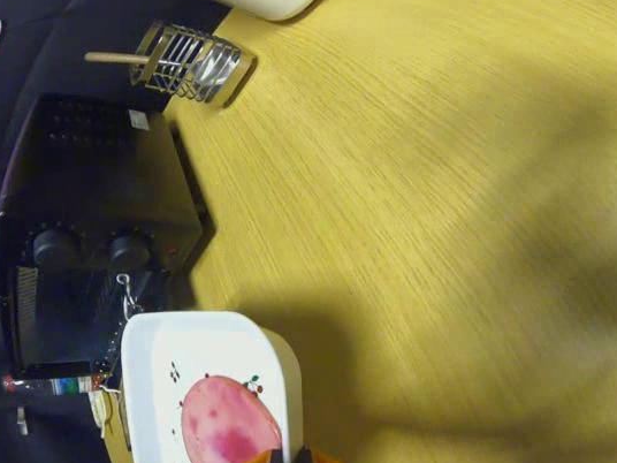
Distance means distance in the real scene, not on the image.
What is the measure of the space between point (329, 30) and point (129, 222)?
0.244 metres

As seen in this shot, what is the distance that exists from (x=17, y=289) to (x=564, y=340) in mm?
407

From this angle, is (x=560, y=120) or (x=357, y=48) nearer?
(x=560, y=120)

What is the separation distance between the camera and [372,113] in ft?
0.774

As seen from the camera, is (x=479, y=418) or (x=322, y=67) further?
(x=322, y=67)

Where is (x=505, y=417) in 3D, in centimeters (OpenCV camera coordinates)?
(10.2, 10.1, 14.8)

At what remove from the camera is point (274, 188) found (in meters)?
0.294

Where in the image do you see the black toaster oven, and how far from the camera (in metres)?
[89, 228], 0.261 metres

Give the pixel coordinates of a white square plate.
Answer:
[191, 356]

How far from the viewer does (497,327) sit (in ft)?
0.536

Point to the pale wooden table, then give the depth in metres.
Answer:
(524, 217), 0.163 metres

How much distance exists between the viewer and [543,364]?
14.3 centimetres

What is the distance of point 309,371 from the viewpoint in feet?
0.794

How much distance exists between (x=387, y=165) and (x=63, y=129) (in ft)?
1.033

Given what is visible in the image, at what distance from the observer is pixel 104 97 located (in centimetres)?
56.0

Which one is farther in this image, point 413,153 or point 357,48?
point 357,48

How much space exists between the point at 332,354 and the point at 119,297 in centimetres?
24.5

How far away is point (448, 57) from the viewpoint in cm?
20.0

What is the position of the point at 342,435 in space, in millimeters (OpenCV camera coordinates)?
(24, 153, 213)

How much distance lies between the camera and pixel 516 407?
5.76 inches
